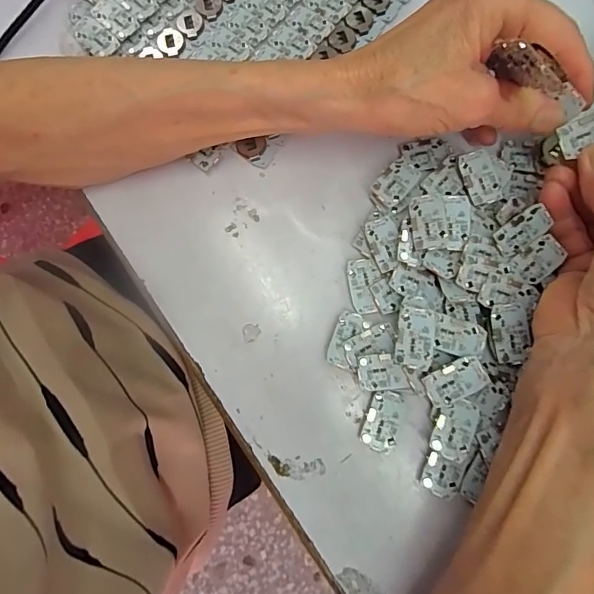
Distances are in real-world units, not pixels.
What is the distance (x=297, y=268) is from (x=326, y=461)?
10.2cm

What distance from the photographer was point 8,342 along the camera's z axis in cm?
32.3

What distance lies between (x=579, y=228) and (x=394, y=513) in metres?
0.173

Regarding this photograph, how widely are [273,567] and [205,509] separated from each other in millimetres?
730

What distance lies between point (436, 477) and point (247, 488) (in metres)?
0.300

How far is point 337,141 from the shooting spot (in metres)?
0.263

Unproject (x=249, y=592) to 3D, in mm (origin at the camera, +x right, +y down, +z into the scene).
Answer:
(-102, 594, 1013)

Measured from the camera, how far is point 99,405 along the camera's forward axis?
34.0 cm

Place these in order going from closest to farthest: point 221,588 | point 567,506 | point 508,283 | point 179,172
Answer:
point 567,506
point 508,283
point 179,172
point 221,588

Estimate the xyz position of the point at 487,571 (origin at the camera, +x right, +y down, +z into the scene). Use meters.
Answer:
(0.075, 0.107, 0.201)

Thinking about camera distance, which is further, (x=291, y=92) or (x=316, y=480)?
(x=316, y=480)

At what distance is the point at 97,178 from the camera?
248 millimetres

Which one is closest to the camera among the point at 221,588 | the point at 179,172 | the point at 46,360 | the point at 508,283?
the point at 508,283

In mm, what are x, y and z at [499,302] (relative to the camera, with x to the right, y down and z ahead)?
(102, 1, 235)

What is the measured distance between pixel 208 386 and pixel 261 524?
87.9 centimetres

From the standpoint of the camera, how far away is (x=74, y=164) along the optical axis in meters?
0.235

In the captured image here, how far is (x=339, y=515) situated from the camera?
0.808ft

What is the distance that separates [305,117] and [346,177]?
5.5cm

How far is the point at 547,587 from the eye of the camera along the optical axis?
18.7cm

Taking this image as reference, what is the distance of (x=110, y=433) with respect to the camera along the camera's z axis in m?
0.334

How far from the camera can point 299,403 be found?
0.823 ft
